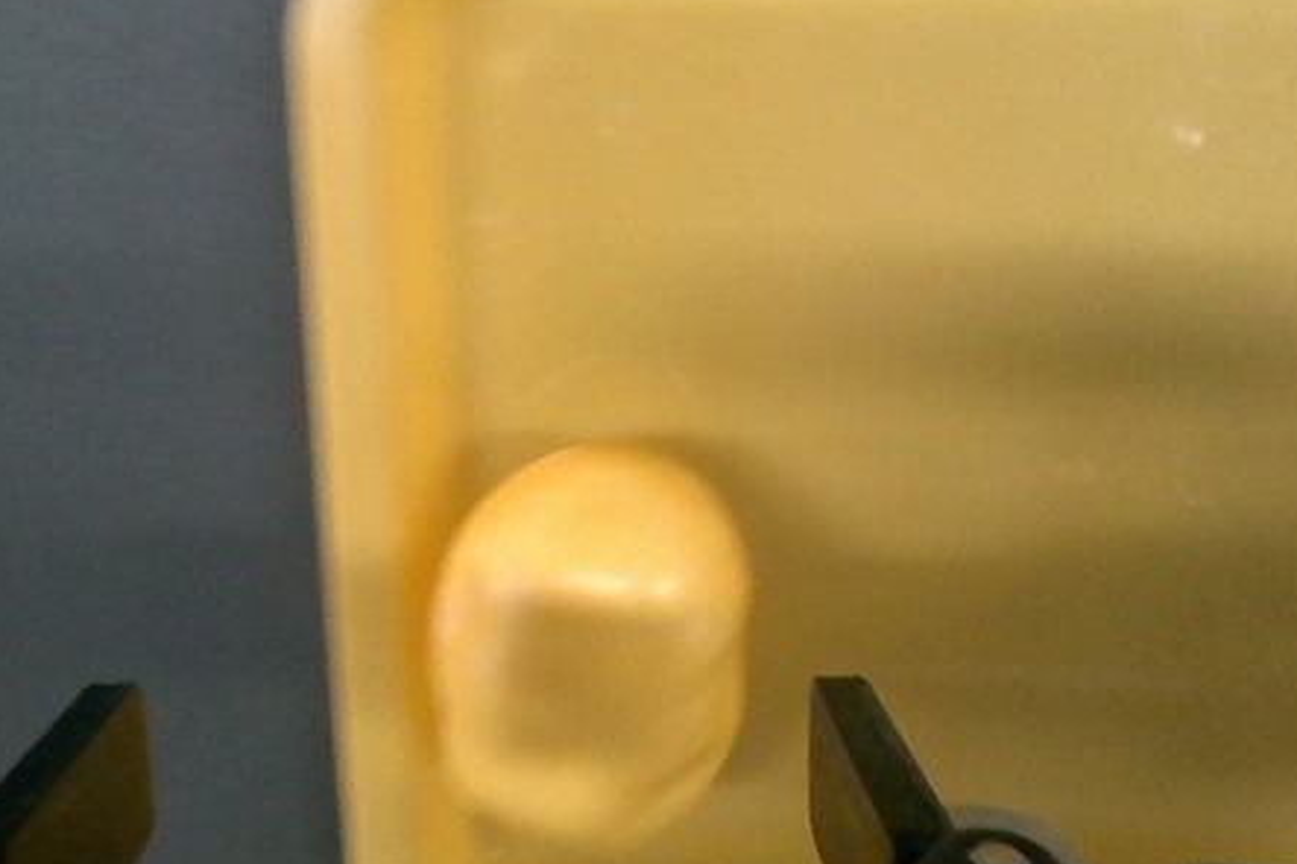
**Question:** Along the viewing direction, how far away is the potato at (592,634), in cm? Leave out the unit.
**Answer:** 21

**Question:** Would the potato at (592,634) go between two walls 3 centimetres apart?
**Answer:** Nope

